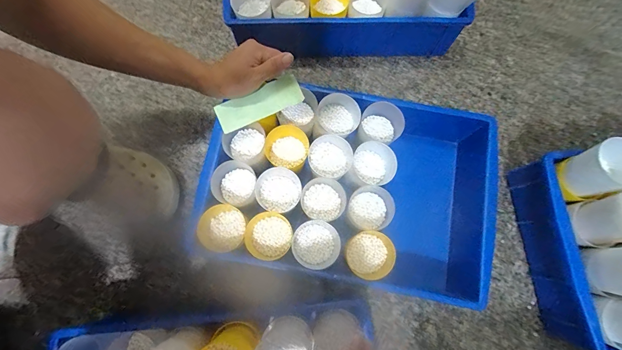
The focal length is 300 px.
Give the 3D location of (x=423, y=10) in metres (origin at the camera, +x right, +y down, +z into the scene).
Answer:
(0.178, -0.260, 0.479)

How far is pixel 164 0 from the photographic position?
1.945ft

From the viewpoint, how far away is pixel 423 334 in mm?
476

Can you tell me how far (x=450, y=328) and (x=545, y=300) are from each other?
0.153 metres

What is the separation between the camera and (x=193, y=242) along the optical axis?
50.0 cm

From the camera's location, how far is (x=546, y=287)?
47.2 cm

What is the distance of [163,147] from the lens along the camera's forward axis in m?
0.542

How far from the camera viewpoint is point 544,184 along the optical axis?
442mm

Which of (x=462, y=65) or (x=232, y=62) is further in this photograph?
(x=462, y=65)

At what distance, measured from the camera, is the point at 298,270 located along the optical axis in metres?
0.508

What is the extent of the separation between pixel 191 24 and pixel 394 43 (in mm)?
383

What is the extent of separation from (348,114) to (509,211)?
326 millimetres

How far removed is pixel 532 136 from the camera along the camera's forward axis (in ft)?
1.790

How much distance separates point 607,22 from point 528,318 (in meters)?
0.592

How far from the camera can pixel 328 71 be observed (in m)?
0.566

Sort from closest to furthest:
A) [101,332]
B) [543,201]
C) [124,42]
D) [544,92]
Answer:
1. [124,42]
2. [101,332]
3. [543,201]
4. [544,92]

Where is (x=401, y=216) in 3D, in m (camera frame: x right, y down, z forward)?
(0.159, 0.073, 0.536)

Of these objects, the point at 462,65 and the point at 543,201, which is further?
the point at 462,65

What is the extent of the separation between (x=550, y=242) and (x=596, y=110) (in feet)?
0.954

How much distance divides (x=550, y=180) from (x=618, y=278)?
0.471 ft

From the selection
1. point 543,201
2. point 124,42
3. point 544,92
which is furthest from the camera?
point 544,92

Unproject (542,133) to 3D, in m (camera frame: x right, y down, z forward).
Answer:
(0.419, -0.076, 0.547)

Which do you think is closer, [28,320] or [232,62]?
[232,62]
